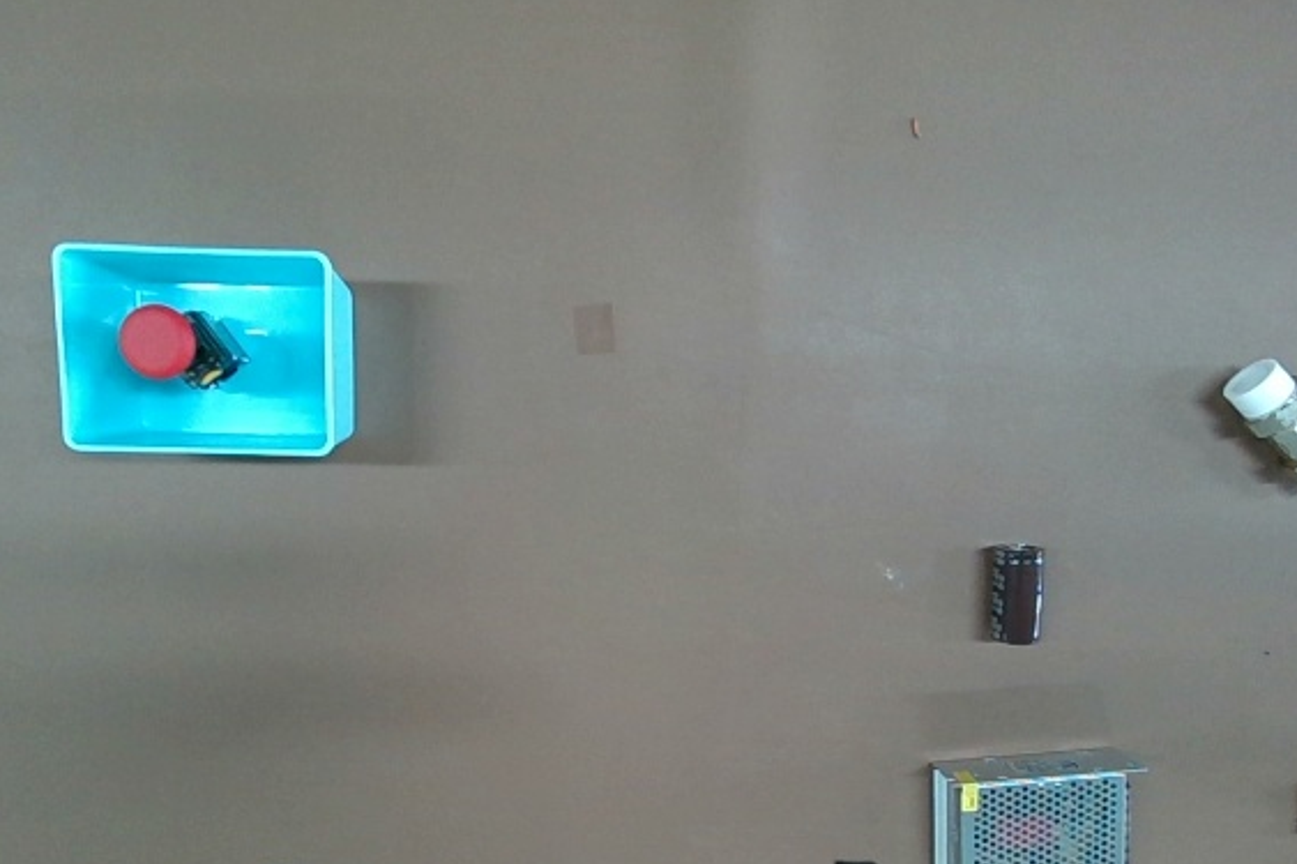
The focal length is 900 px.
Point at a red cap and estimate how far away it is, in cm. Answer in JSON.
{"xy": [155, 337], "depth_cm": 46.4}
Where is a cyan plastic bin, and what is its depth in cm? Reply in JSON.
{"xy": [284, 302], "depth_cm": 54.3}
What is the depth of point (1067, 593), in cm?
59.3
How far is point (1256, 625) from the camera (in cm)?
60.2
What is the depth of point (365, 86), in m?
0.529
